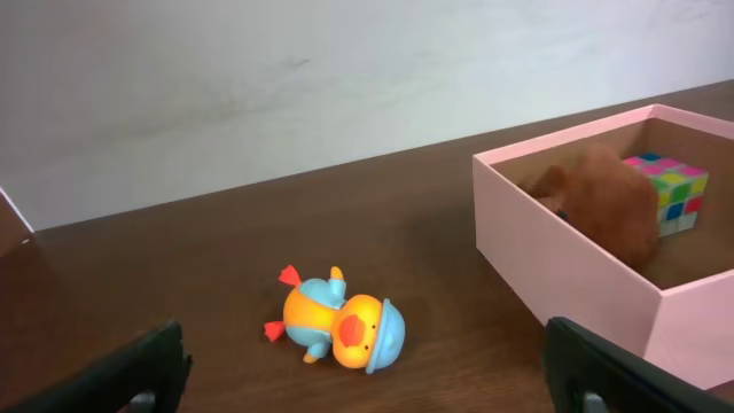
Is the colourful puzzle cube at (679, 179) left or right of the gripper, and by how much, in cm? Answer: 26 cm to the right
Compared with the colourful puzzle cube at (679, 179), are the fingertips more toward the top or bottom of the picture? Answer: bottom
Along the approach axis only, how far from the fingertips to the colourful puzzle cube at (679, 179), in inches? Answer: around 9 in
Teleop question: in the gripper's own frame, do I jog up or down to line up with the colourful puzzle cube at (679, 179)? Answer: down
